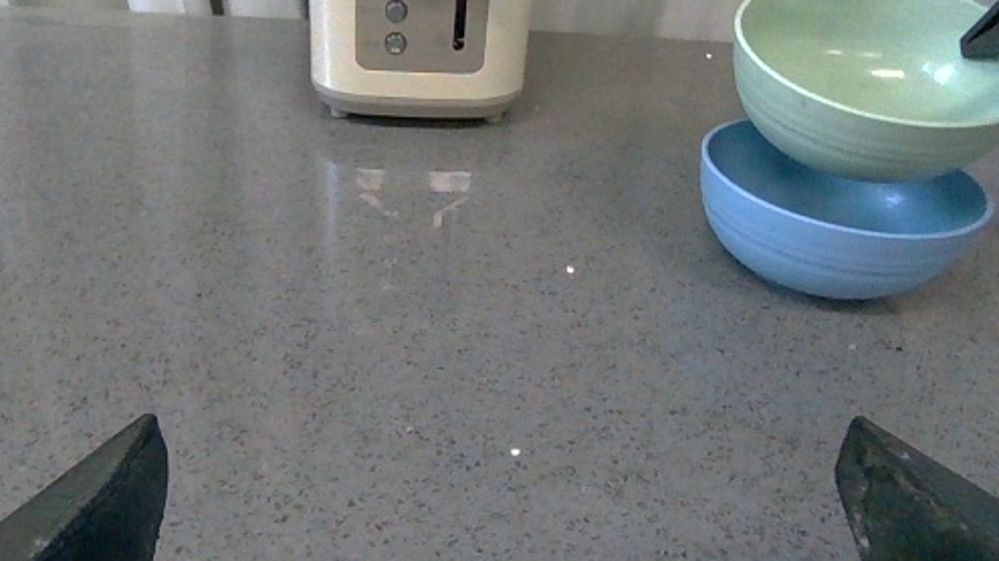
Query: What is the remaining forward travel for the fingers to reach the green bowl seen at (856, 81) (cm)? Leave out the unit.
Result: 34.8
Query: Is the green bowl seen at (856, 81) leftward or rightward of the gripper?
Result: right
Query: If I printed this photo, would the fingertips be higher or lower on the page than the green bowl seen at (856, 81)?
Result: lower
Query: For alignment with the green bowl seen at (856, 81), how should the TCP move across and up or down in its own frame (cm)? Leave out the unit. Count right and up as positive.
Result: (22.8, -5.5)
